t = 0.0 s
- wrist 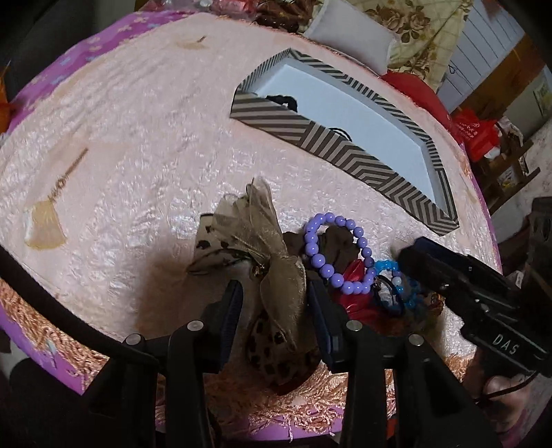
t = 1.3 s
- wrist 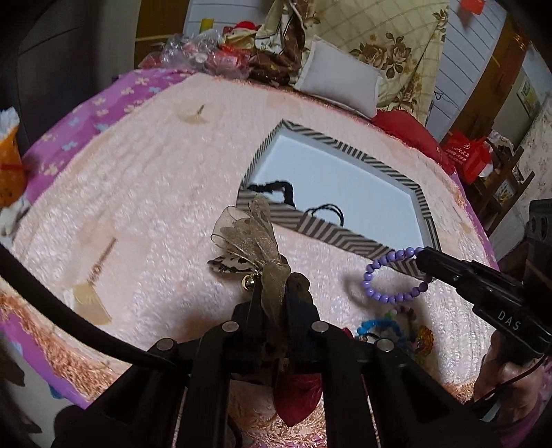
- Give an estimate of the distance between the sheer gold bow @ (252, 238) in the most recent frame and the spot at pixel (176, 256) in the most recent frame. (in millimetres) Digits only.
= 110
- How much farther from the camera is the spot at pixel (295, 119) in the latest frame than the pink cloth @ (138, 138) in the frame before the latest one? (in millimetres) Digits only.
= 322
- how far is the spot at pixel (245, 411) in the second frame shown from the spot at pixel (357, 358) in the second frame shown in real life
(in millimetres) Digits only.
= 141
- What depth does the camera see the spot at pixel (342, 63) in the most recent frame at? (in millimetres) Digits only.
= 743
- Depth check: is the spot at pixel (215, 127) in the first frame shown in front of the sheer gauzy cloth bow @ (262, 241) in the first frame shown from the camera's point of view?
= No
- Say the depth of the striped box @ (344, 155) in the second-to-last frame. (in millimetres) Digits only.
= 197
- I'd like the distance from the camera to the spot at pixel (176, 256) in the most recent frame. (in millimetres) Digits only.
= 203
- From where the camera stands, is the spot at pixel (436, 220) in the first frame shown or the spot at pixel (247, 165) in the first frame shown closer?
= spot at pixel (247, 165) in the first frame shown
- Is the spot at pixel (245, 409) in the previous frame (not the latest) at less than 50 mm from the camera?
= No
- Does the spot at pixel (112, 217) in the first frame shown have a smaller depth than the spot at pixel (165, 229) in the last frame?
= Yes
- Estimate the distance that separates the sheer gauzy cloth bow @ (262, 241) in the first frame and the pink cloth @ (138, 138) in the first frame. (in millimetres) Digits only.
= 153
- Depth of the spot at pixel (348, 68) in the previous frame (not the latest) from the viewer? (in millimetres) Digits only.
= 428
